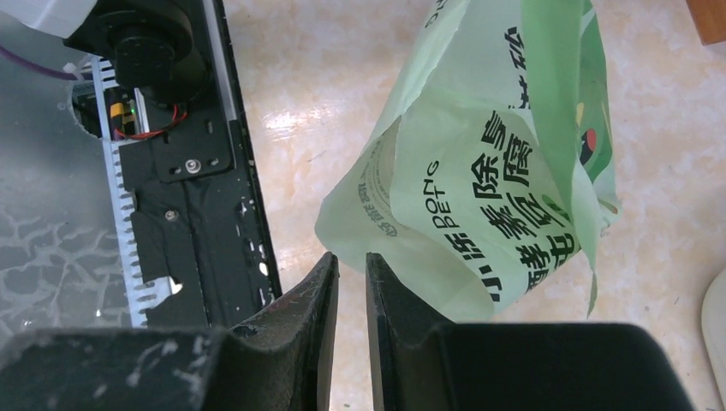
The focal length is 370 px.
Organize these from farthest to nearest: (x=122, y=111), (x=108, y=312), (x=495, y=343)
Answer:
(x=122, y=111) → (x=108, y=312) → (x=495, y=343)

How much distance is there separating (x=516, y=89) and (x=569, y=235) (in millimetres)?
80

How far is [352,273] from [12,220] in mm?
315

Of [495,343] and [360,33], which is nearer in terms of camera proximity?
[495,343]

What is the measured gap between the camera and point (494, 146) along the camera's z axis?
190 mm

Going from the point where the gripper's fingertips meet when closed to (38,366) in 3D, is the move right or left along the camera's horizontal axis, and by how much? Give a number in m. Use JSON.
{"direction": "left", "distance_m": 0.024}

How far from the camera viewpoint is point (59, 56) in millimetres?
358

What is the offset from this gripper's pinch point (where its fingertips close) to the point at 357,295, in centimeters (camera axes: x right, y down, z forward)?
(-0.2, 6.1, 19.3)

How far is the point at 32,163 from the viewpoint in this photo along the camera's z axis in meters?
0.344

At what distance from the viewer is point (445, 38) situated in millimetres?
167

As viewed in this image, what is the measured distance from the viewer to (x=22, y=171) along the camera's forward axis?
34.3 centimetres

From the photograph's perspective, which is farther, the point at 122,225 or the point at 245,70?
the point at 245,70

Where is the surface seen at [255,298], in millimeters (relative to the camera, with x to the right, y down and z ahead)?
(-99, 83, 338)

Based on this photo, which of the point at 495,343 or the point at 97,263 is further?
the point at 97,263

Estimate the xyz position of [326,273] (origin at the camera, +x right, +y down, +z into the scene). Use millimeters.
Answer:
(-12, 21, 118)

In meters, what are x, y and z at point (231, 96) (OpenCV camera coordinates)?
(-0.130, -0.110, 0.364)

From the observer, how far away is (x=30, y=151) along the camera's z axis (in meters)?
0.346

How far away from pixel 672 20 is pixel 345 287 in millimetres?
437

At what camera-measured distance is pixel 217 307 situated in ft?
1.096

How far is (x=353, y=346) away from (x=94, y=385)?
1.068ft

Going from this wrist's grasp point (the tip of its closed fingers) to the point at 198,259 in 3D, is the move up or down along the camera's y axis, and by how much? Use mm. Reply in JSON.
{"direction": "down", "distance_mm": 26}

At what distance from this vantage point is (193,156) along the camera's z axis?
0.346 metres

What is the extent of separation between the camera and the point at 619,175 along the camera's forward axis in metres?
0.362

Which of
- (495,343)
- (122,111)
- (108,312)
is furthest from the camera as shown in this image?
(122,111)

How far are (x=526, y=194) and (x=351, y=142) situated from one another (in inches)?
7.91

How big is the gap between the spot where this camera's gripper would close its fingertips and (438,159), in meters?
0.066

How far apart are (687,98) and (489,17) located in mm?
320
